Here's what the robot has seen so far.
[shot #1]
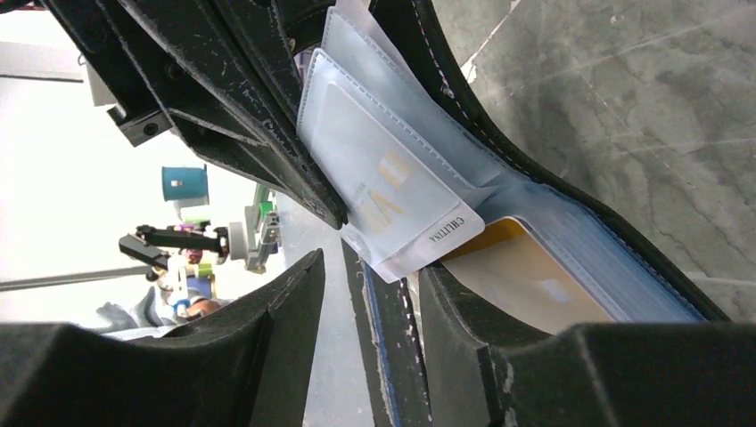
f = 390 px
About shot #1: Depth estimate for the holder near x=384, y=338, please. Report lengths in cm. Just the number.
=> 34.1
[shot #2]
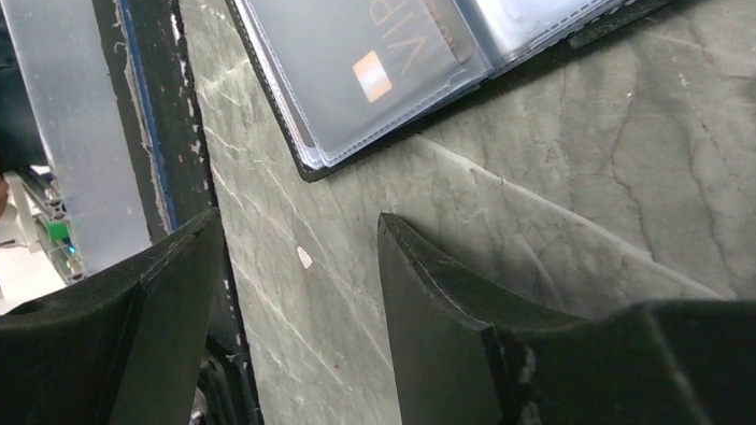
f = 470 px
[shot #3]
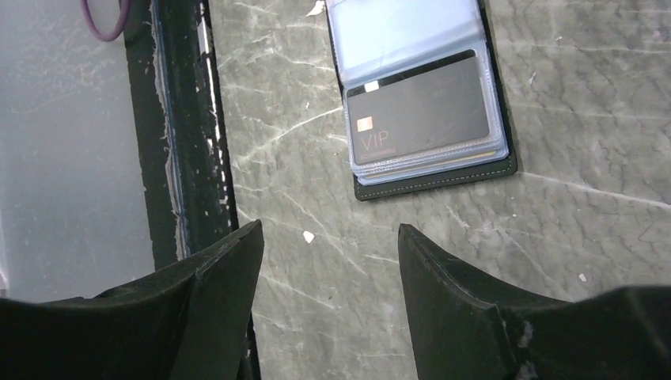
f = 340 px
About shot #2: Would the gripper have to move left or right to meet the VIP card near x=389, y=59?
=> right
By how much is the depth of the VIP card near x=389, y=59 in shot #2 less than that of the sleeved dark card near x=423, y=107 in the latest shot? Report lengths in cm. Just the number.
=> 9.9
